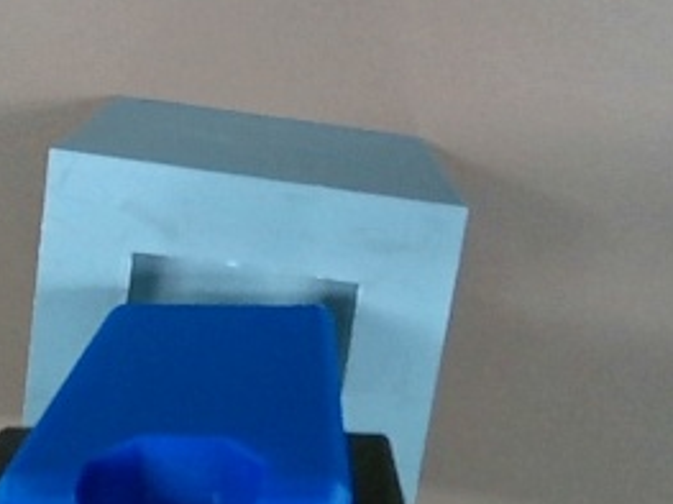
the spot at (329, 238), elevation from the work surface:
8 centimeters
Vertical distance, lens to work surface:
28 centimeters
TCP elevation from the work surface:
14 centimeters
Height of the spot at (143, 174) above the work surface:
8 centimeters
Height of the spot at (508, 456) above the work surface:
0 centimeters
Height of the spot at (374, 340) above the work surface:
8 centimeters
